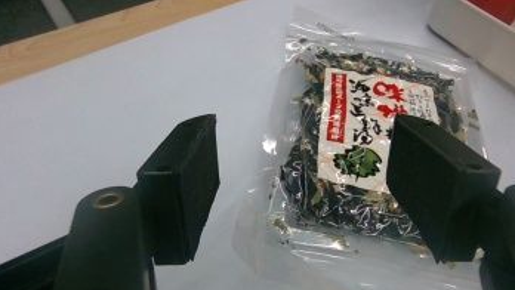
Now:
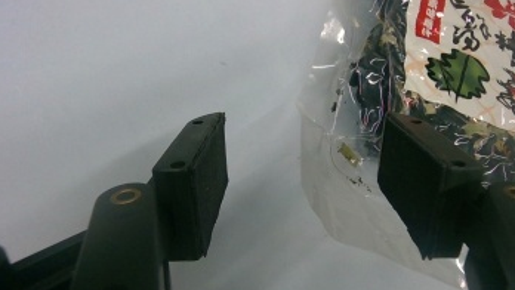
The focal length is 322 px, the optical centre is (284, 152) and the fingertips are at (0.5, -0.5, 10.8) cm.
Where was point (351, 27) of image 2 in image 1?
[281, 141]
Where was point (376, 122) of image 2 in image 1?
[299, 201]
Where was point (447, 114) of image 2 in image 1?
[351, 190]
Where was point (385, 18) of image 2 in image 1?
[303, 133]
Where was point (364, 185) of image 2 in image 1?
[290, 245]
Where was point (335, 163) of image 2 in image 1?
[269, 231]
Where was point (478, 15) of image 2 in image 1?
[372, 119]
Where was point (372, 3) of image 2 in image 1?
[296, 123]
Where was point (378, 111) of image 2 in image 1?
[299, 195]
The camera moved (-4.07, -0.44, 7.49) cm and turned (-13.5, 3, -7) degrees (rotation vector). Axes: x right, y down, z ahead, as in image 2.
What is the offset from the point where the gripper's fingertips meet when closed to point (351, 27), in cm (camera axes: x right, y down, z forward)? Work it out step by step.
In image 1: (281, 141)
Lens distortion: small
Without the rotation = (281, 141) rotated by (13.5, -3, 7) degrees = (270, 62)
Shift in x = 270 - 351 = -81 px
Pixels from centre = 270 - 284 = -14 px
Depth = (focal length * move right - pixels from centre * move ahead) / shift = (322 * (-4.07) - (-14) * 7.49) / (-81) = (-1310.54 - (-104.86)) / (-81) = -1205.68 / (-81) = 14.9 cm
Right of the camera = (x - centre x) * depth / focal length = (351 - 284) * 14.9 / 322 = 3.1 cm
Down from the camera = (y - centre y) * depth / focal length = (27 - 152) * 14.9 / 322 = -5.8 cm
From the fingertips = (right, down, depth) - fingertips = (3.1, -5.8, 14.9) - (0.5, -0.5, 10.8) = (2.6, -5.3, 4.1) cm
Between the fingers? no
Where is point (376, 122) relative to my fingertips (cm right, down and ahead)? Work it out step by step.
In image 1: (299, 201)
Lens distortion: small
Without the rotation = (299, 201) rotated by (13.5, -3, 7) degrees = (281, 125)
Shift in x = 281 - 376 = -95 px
Pixels from centre = 281 - 284 = -3 px
Depth = (focal length * move right - pixels from centre * move ahead) / shift = (322 * (-4.07) - (-3) * 7.49) / (-95) = (-1310.54 - (-22.47)) / (-95) = -1288.07 / (-95) = 13.6 cm
Right of the camera = (x - centre x) * depth / focal length = (376 - 284) * 13.6 / 322 = 3.9 cm
Down from the camera = (y - centre y) * depth / focal length = (122 - 152) * 13.6 / 322 = -1.3 cm
From the fingertips = (right, down, depth) - fingertips = (3.9, -1.3, 13.6) - (0.5, -0.5, 10.8) = (3.4, -0.8, 2.8) cm
Between the fingers? no
